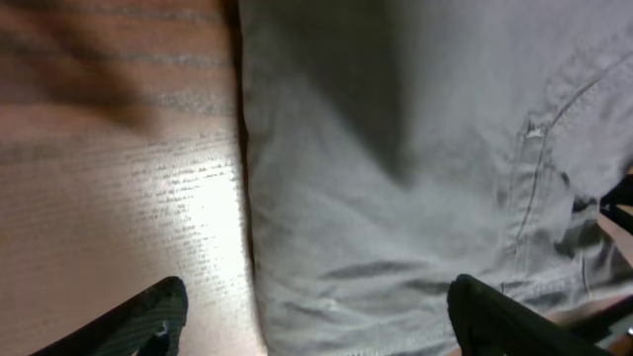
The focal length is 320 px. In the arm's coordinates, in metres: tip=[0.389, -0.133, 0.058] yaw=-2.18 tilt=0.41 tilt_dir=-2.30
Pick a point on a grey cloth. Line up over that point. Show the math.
Grey cloth: at (438, 110)
Going straight down, the gripper lands at: (261, 189)
Error right in the image ~ 0.094 m
Error up in the image ~ 0.028 m
Image right, in the arm's axes = (cos(yaw), sin(yaw)) = (cos(-2.18), sin(-2.18)) = (-0.572, -0.820)
Image up, in the arm's axes = (-sin(yaw), cos(yaw)) = (0.820, -0.572)
Move = error right * image right + error up * image up = 0.094 * (-0.572, -0.820) + 0.028 * (0.820, -0.572) = (-0.031, -0.093) m
New position = tip + move = (0.389, -0.133) + (-0.031, -0.093) = (0.358, -0.226) m
Distance to move = sqrt((-0.031)**2 + (-0.093)**2) = 0.098 m
Lined up to begin with (within 0.02 m)? 0.098 >= 0.02, so no
